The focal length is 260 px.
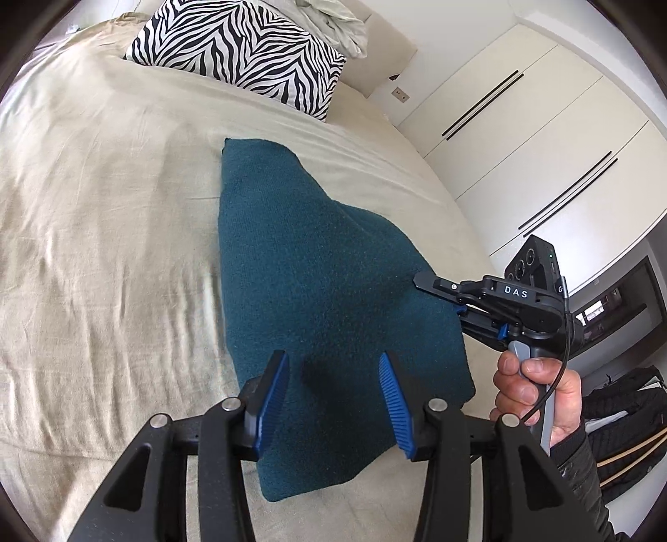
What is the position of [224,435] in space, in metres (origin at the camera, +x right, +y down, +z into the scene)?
(-0.031, 0.042, 0.059)

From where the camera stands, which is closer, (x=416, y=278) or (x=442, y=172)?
(x=416, y=278)

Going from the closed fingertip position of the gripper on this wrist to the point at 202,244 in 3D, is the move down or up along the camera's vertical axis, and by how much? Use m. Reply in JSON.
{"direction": "up", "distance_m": 0.072}

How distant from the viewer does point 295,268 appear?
0.157 meters

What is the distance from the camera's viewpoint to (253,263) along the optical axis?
0.519ft

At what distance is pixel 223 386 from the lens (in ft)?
0.480

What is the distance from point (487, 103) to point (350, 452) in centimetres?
220.4

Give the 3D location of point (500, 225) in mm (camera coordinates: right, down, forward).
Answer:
(1085, -411, 1368)

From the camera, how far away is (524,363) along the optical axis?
0.529ft

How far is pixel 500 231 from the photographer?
137.6cm

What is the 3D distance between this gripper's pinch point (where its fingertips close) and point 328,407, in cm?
3.4

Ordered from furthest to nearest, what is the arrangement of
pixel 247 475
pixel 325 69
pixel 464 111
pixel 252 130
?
1. pixel 464 111
2. pixel 325 69
3. pixel 252 130
4. pixel 247 475

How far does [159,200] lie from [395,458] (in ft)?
1.034

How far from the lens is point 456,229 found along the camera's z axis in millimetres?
709

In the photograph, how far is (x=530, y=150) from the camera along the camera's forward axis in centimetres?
112.0

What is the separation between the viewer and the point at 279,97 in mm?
488

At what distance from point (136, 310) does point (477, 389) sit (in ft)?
1.436

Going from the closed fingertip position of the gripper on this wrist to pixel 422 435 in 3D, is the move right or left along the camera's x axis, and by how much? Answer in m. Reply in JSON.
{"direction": "right", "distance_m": 0.027}

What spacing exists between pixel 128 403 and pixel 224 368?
7.1cm

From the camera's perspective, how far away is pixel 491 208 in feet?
4.615

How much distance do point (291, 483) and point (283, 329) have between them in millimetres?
89

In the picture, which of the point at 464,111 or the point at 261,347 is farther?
the point at 464,111

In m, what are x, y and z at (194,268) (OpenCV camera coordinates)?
(-0.109, -0.016, 0.180)

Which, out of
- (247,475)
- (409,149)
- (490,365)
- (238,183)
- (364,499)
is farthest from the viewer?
(409,149)

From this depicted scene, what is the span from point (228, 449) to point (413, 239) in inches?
17.59

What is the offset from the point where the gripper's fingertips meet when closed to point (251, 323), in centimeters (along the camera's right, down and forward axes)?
(-4.8, -1.5, 1.2)

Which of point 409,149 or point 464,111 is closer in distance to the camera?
point 409,149
